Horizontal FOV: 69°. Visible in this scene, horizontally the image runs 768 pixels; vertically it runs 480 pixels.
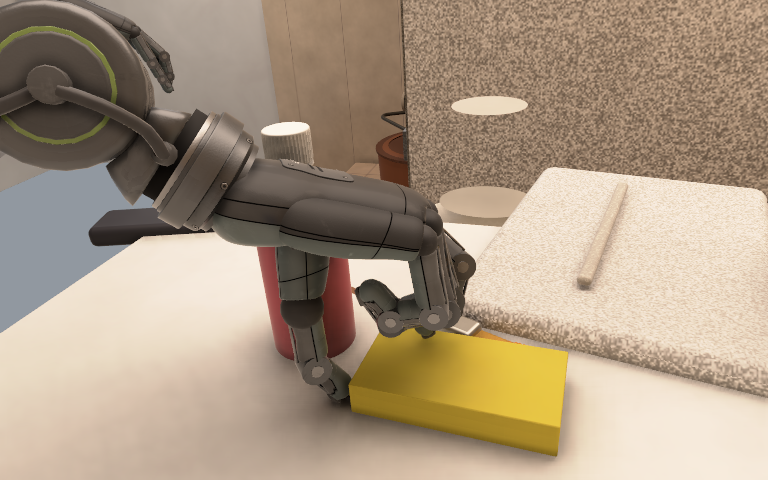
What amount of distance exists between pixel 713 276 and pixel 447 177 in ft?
4.539

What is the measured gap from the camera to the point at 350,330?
0.426 meters

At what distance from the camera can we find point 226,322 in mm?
468

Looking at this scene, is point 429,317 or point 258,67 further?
point 258,67

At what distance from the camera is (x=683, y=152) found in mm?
1567

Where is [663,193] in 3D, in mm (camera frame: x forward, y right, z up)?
(604, 301, 50)

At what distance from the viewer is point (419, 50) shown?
5.444 ft

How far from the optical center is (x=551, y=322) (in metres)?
0.416

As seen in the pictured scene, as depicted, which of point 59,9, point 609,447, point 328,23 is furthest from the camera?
point 328,23

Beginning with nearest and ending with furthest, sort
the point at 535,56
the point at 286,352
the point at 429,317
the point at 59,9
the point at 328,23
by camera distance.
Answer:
1. the point at 59,9
2. the point at 429,317
3. the point at 286,352
4. the point at 535,56
5. the point at 328,23

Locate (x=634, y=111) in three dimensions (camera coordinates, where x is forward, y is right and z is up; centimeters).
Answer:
(155.7, 69.6, 35.7)

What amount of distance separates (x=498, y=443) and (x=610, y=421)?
73 mm

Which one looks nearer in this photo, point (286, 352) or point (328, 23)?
point (286, 352)

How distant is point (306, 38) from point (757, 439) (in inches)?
114.29

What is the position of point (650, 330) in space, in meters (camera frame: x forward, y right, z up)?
(0.398, 0.189, -0.064)

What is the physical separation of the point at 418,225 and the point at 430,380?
11.8cm

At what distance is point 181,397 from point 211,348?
0.054 metres

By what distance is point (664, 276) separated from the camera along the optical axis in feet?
1.506

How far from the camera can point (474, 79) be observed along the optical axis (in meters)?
1.649

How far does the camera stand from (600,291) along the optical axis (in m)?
0.445

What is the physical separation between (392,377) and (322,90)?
9.267ft

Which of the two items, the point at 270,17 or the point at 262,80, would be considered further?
the point at 262,80

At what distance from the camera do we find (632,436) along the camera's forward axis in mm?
335
